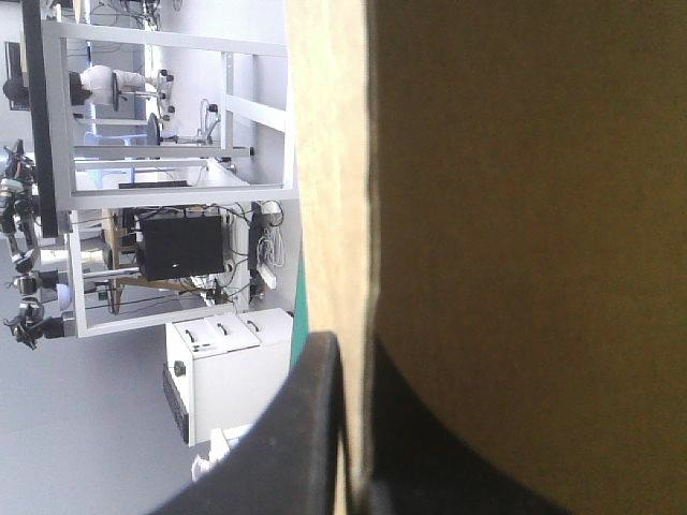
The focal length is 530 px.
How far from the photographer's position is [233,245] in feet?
10.017

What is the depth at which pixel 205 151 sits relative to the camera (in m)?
3.106

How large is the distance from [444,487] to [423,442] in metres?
0.011

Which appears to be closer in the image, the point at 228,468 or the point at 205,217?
the point at 228,468

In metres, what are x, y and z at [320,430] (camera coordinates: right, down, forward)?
(-0.003, 0.030, 0.079)

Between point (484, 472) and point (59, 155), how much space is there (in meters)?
1.725

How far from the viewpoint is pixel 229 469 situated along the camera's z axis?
0.069 meters

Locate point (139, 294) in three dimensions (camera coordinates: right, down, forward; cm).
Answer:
(-131.1, 41.6, 349.2)

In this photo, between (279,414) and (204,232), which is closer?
(279,414)

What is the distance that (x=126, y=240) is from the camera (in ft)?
10.059

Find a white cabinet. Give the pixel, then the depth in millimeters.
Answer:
(231, 370), 2584 millimeters

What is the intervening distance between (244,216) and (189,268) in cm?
42.5

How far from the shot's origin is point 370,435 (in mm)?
77

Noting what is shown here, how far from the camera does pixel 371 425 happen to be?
0.079 metres

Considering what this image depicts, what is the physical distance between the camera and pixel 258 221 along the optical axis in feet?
9.764

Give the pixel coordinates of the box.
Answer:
(515, 215)

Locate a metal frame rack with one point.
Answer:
(228, 107)

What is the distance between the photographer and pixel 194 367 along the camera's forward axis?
2495 mm

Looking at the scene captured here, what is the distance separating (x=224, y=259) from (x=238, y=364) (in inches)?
27.78

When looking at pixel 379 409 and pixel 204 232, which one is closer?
pixel 379 409
